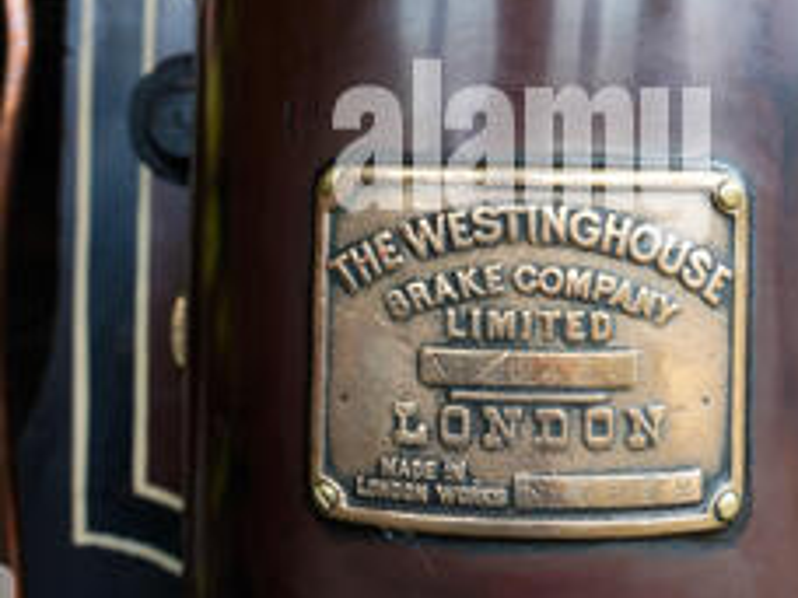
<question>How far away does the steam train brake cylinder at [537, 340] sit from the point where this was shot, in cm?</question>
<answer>Roughly 43.0 cm</answer>
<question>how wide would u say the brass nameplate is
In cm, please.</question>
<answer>Roughly 14.9 cm</answer>
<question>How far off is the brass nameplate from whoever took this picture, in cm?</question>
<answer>Roughly 43.0 cm</answer>
